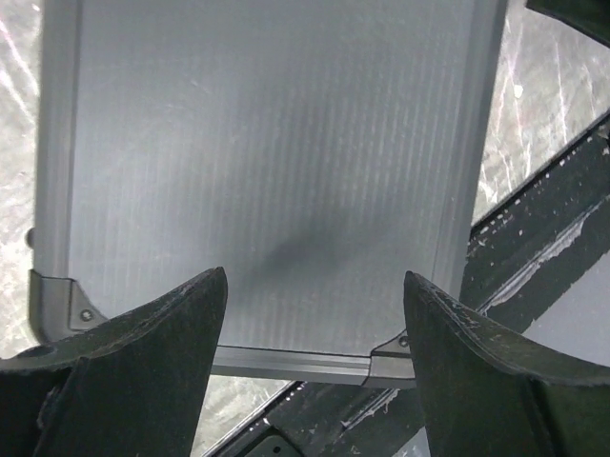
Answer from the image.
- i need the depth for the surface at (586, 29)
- 241 mm
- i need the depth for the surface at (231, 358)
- 218 mm
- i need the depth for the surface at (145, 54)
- 188 mm
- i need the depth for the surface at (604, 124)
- 382 mm
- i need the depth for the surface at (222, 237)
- 208 mm
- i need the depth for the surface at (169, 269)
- 204 mm
